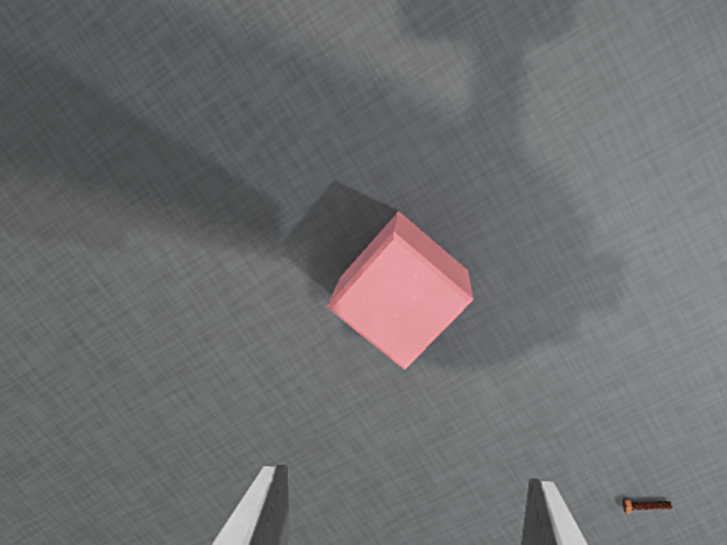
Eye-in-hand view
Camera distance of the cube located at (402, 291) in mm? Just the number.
170

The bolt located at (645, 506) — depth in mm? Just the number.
215

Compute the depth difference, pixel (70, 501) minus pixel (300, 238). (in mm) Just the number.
44

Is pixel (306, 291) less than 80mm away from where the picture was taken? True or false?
false

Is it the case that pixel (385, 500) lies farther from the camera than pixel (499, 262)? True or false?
true

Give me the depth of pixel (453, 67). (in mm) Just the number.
179

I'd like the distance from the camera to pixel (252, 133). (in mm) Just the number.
192

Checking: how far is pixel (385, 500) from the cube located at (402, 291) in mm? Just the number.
101

